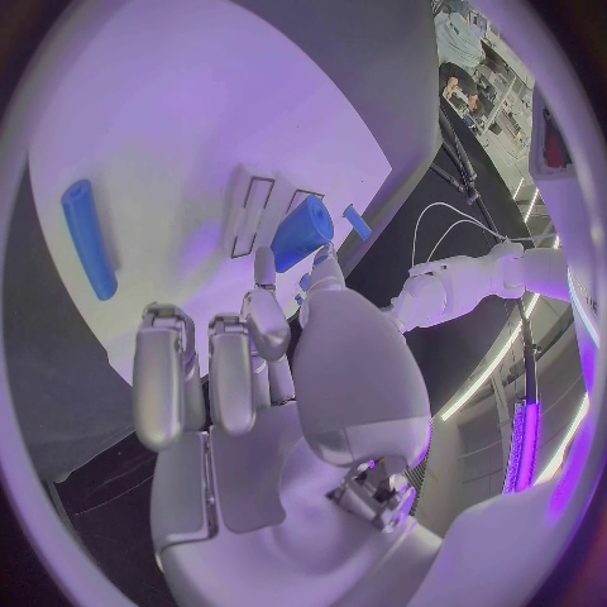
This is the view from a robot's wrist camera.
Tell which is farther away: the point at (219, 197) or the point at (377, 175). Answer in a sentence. Between the point at (219, 197) and the point at (377, 175), the greater distance from the camera belongs to the point at (377, 175).
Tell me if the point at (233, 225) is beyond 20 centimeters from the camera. Nope
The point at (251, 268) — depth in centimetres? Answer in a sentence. In camera coordinates, the point at (251, 268) has a depth of 17.3 centimeters.
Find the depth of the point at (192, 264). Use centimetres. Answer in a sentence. From the viewpoint of this photo, the point at (192, 264) is 11.3 centimeters away.
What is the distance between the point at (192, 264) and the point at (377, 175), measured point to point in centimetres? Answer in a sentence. The real-world distance between the point at (192, 264) and the point at (377, 175) is approximately 26.3 centimeters.
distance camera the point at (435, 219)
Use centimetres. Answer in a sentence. From where the picture was taken, the point at (435, 219) is about 50.4 centimeters away.
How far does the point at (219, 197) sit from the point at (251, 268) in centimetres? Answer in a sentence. The direct distance between the point at (251, 268) and the point at (219, 197) works out to 8.5 centimeters.
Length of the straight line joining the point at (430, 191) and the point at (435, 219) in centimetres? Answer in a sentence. The Euclidean distance from the point at (430, 191) to the point at (435, 219) measures 8.8 centimeters.
